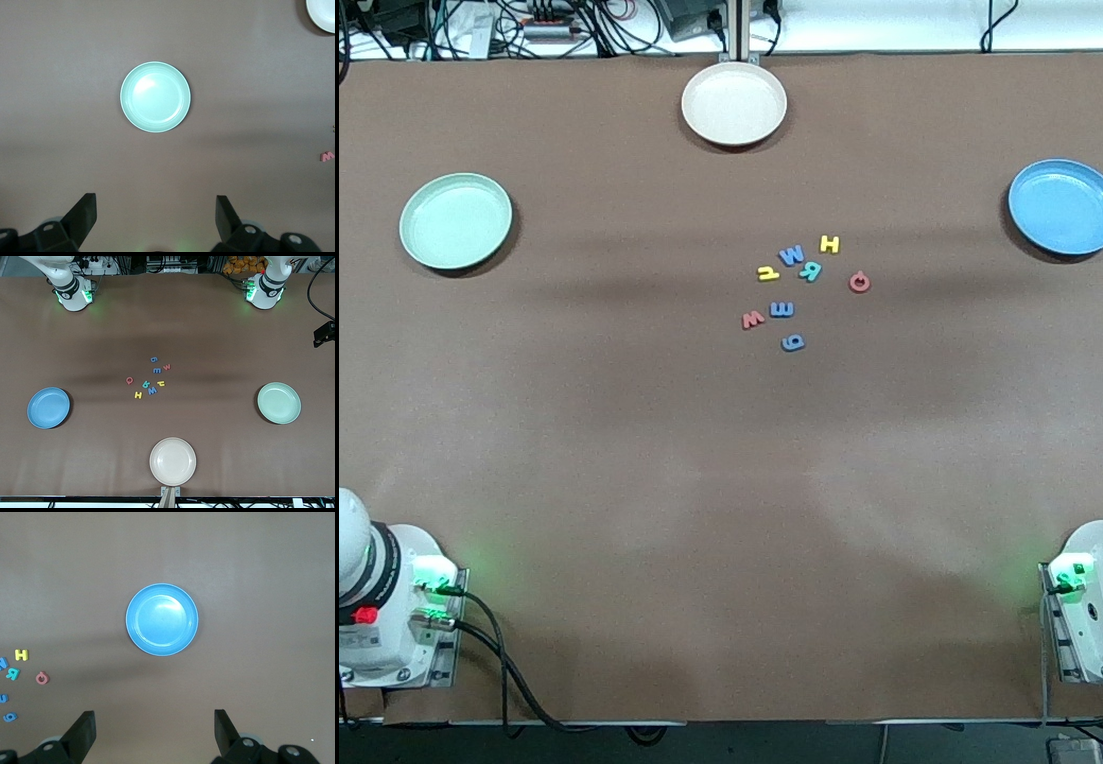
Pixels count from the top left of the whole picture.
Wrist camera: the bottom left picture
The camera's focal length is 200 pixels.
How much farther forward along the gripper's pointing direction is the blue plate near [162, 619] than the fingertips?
41.9 centimeters
